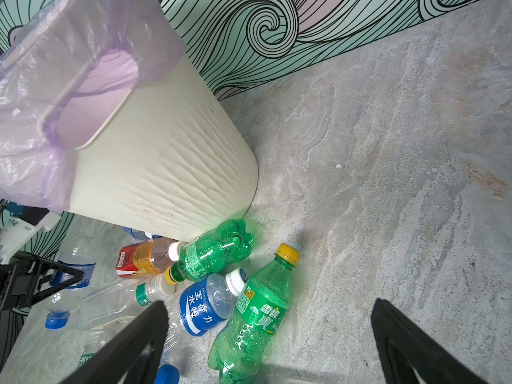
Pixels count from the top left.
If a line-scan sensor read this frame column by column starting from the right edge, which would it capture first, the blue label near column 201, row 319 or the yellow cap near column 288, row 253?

the yellow cap

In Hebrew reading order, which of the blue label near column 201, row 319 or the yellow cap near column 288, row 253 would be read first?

the yellow cap

